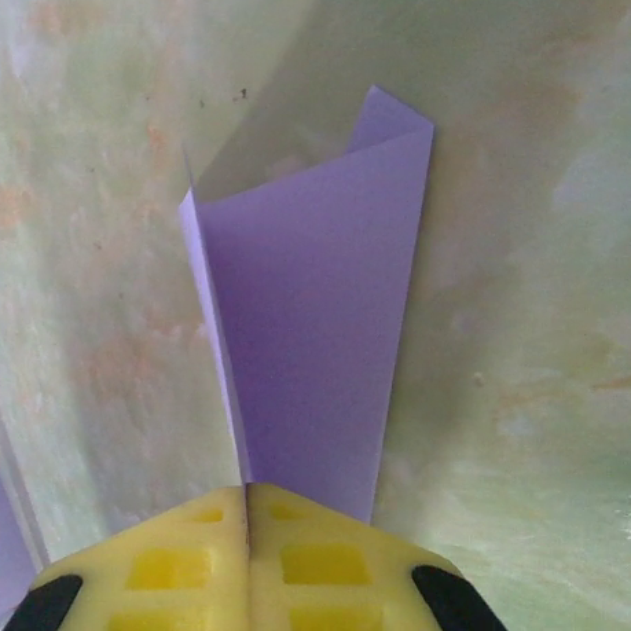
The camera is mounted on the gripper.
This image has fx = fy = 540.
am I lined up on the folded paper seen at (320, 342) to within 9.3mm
no
